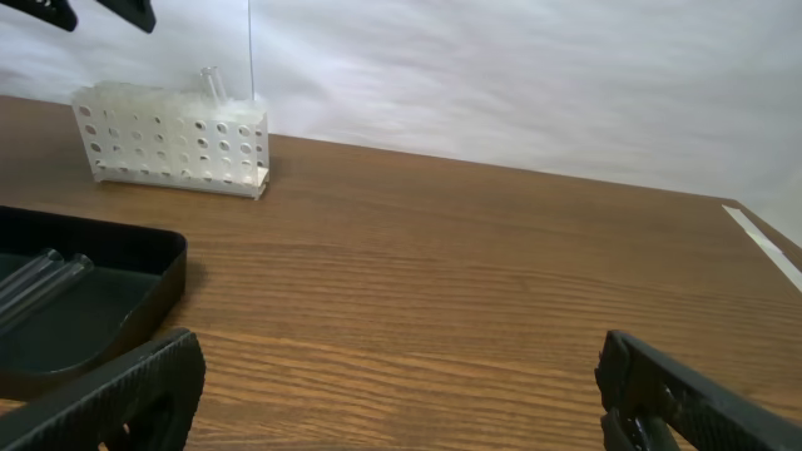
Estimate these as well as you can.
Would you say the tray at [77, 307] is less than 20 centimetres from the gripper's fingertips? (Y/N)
N
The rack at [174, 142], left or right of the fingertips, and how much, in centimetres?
left 25.9 centimetres
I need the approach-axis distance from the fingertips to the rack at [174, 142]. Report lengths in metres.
~0.323 metres
